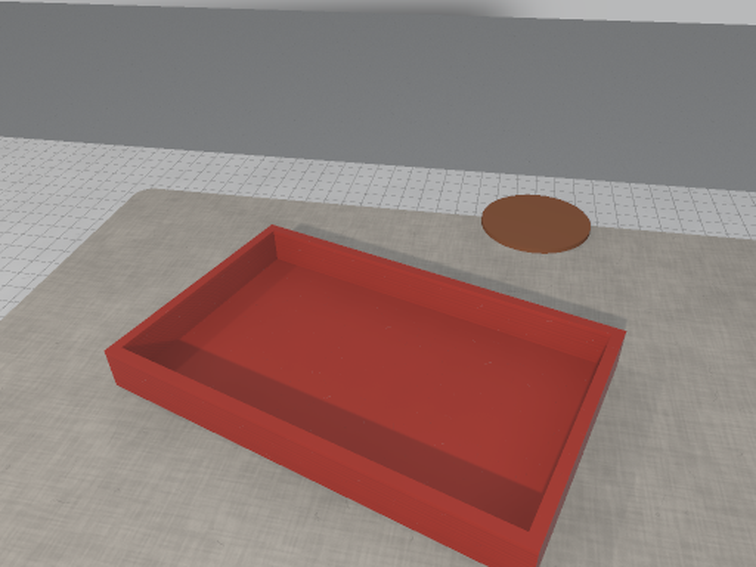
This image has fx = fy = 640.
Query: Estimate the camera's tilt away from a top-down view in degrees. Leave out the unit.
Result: 54
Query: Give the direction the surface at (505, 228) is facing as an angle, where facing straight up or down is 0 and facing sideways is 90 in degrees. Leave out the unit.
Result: 0
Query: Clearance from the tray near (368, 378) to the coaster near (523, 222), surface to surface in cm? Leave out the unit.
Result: 9.4
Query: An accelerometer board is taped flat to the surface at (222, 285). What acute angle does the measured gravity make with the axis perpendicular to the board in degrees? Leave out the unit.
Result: 90
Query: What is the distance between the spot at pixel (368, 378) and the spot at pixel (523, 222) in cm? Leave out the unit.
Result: 21.7
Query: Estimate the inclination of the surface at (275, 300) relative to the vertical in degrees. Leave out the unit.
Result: 90
